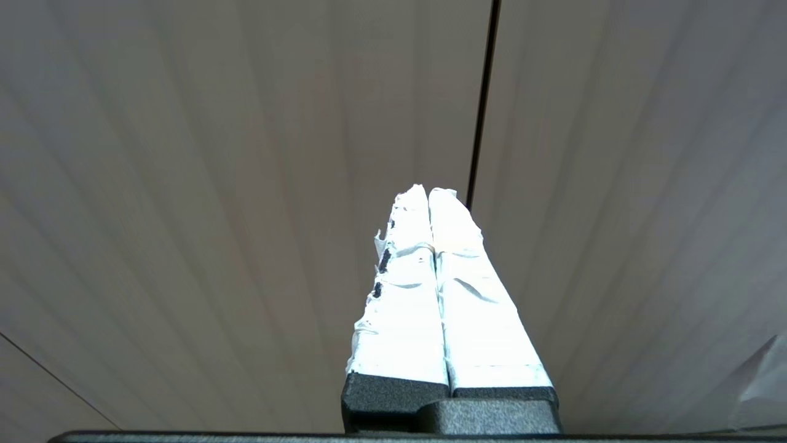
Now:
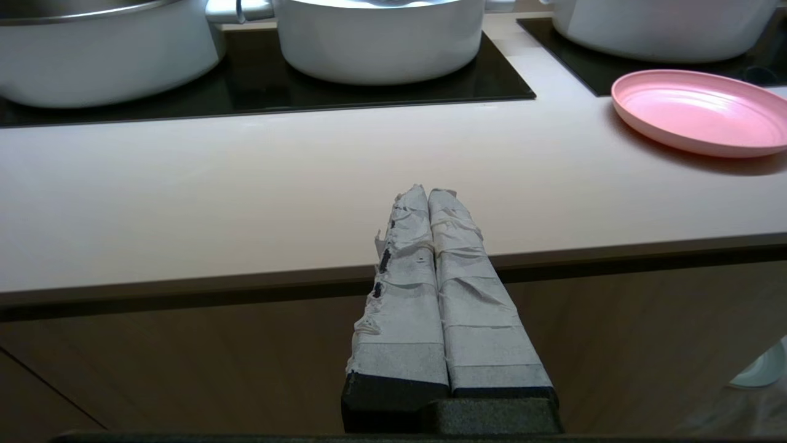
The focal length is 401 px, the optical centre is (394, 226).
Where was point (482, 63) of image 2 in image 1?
out of view
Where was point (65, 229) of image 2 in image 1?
out of view
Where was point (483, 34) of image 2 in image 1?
out of view
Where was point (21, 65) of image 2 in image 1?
out of view
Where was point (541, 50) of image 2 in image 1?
out of view
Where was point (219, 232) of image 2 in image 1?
out of view
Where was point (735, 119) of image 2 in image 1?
out of view
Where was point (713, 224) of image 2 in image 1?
out of view
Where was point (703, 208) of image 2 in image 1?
out of view
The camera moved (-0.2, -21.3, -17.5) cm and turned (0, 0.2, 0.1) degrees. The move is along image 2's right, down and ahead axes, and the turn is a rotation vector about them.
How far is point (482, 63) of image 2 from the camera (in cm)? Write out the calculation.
Match in image 1: out of view, so can't triangulate
Depth ~ 62.5 cm
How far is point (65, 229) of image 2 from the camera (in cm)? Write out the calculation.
Match in image 1: out of view, so can't triangulate
Depth ~ 35.4 cm
